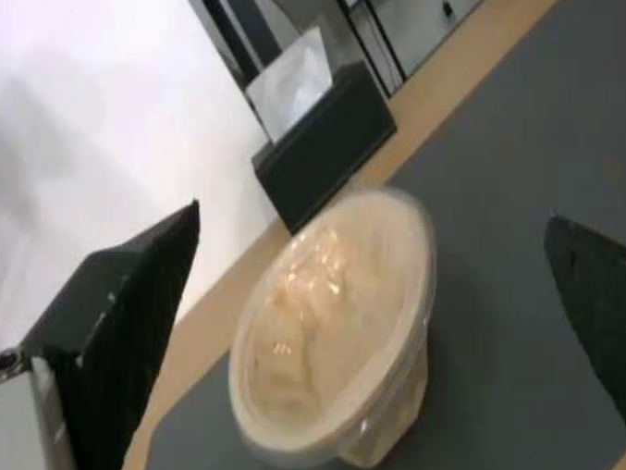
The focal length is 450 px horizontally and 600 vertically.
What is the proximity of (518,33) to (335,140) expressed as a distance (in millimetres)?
263

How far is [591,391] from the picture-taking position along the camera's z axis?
0.209 m

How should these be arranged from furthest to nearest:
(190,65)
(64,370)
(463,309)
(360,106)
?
(190,65)
(360,106)
(463,309)
(64,370)

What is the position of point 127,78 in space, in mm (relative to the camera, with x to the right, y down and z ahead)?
(-297, -188, 732)

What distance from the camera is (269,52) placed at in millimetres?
887

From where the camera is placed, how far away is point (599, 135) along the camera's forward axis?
1.065 ft

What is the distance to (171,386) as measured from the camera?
1.972ft

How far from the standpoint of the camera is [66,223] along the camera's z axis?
0.748 metres

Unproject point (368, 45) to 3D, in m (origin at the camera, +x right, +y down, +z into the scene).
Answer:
(0.347, -0.879, 2.769)

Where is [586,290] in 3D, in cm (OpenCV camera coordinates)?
(6.5, 1.0, 10.2)

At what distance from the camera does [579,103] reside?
370mm

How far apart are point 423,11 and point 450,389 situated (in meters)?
2.959

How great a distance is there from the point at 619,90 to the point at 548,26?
204 mm

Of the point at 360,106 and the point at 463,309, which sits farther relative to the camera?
the point at 360,106

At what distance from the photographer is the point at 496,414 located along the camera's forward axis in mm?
237

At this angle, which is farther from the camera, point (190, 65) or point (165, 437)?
point (190, 65)

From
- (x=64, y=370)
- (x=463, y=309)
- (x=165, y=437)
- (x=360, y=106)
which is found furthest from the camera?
(x=360, y=106)

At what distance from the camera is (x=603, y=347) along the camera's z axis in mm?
98

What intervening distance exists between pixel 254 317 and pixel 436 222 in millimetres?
178

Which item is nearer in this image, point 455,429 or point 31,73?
point 455,429

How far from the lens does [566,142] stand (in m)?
0.346

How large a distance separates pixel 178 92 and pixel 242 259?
0.761 feet

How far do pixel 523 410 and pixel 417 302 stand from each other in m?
0.073
